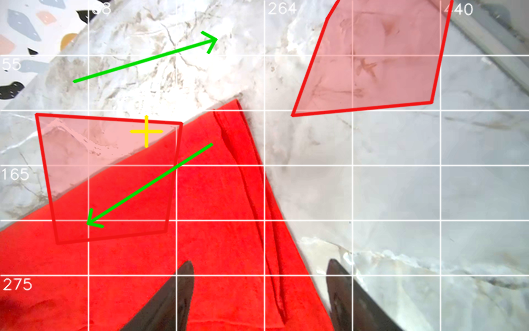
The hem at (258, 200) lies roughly 2.6 inches from the fingertips.
